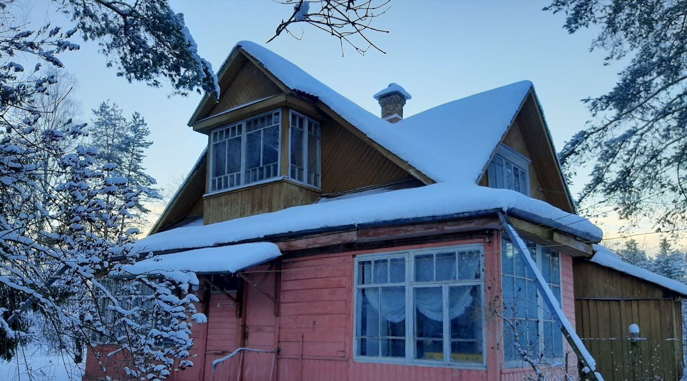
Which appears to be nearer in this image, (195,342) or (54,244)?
(54,244)

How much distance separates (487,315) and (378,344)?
6.05 ft

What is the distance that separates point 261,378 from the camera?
9.52 metres

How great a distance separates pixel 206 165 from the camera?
13430 millimetres

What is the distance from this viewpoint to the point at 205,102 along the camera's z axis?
1255cm

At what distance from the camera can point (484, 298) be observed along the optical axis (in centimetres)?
754

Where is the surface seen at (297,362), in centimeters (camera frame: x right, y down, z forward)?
(-75, 280, 925)

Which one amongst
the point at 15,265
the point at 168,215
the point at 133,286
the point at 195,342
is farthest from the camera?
the point at 168,215

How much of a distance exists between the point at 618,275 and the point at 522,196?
430cm

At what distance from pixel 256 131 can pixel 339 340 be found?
495 centimetres

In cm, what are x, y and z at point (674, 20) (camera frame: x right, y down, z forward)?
(737, -379, 1270)

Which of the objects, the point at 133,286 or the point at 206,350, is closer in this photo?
the point at 133,286

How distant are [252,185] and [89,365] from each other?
236 inches

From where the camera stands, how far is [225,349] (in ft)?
34.0

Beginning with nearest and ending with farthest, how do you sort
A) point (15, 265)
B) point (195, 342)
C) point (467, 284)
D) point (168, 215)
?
point (15, 265), point (467, 284), point (195, 342), point (168, 215)

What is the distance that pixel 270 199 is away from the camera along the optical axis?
36.3ft

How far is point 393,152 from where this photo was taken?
9727 mm

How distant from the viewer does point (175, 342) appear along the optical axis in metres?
5.21

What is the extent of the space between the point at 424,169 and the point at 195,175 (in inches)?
254

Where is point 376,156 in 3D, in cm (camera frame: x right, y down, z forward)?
(62, -64, 1064)

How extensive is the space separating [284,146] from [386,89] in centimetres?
534

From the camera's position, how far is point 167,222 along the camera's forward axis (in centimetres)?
1415

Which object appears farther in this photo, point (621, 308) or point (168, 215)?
point (168, 215)
